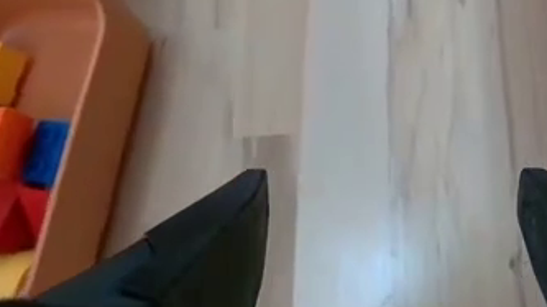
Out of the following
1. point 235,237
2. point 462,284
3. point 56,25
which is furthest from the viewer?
point 56,25

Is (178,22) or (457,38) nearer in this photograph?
(457,38)

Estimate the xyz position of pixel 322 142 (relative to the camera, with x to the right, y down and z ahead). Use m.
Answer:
(0.024, -0.006, 0.257)

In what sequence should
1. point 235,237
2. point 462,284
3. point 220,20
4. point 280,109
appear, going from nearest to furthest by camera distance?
point 235,237, point 462,284, point 280,109, point 220,20

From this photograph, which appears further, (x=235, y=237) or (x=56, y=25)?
(x=56, y=25)

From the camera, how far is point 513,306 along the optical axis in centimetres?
21.0

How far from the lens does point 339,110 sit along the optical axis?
0.846ft

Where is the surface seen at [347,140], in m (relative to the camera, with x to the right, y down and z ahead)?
(0.036, -0.006, 0.253)

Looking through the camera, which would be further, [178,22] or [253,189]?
[178,22]

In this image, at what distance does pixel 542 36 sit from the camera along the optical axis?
8.98 inches

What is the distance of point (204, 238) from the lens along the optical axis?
0.252 ft

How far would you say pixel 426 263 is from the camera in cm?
22.7

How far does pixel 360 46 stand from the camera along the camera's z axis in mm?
261

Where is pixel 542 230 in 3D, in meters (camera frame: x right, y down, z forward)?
(0.048, 0.014, 0.092)

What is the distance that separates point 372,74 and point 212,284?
195mm

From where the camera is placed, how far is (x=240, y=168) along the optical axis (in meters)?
0.27

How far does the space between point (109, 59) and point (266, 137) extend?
84 mm

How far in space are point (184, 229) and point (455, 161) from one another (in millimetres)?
178

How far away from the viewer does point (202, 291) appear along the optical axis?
0.244ft

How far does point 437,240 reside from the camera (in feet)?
0.74

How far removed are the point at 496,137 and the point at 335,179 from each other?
0.08m

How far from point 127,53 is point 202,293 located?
0.23m

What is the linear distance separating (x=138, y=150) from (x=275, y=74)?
8.4 centimetres
